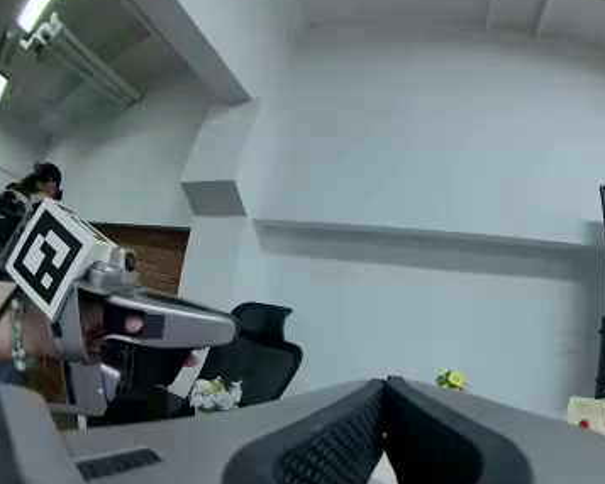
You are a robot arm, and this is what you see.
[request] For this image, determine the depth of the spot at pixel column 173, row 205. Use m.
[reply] 1.76 meters.
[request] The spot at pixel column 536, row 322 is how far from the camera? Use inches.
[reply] 32 inches.
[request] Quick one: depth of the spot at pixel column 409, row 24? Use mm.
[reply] 1448 millimeters.
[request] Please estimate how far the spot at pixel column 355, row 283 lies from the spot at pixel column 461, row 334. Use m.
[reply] 0.58 meters.
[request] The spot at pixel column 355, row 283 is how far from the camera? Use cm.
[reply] 125 centimeters.
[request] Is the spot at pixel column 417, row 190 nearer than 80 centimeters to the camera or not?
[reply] No.
